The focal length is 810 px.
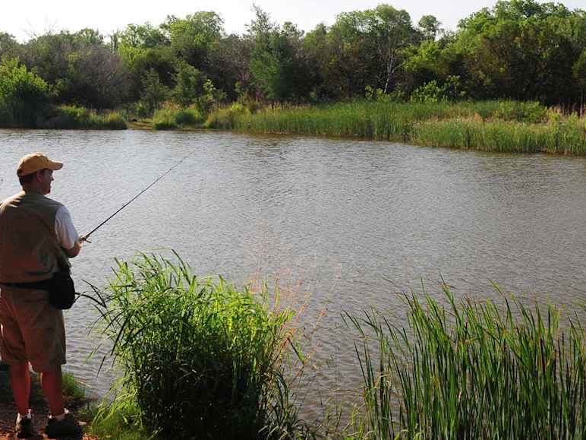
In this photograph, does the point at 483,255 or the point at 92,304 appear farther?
the point at 483,255

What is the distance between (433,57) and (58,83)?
19774 millimetres

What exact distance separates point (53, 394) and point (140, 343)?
0.55m

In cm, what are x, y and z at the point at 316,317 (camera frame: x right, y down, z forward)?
(22, 93, 777)

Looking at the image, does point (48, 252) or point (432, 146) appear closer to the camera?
point (48, 252)

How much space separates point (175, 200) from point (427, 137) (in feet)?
51.4

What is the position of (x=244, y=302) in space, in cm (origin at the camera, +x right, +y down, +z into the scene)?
(-30, 51, 501)

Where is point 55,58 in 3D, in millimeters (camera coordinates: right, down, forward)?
(-12843, -8722, 44176)

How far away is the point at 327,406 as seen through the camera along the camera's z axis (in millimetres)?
5628

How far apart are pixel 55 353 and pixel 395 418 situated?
235 centimetres

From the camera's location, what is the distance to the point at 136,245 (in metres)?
10.9

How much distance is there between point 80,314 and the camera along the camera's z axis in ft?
25.1

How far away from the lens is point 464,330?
14.6ft

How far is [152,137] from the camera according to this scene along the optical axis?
3207cm

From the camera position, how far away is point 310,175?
1943 centimetres

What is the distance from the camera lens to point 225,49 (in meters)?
49.0

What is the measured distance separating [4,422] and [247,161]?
17971 mm

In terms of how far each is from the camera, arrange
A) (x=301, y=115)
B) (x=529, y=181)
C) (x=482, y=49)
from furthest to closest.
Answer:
(x=482, y=49) > (x=301, y=115) > (x=529, y=181)

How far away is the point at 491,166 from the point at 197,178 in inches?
328

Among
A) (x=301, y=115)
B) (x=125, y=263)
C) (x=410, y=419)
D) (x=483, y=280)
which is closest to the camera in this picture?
(x=410, y=419)

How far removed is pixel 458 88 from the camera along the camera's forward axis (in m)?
42.2

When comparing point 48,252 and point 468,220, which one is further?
point 468,220

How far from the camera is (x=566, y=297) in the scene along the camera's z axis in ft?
28.9
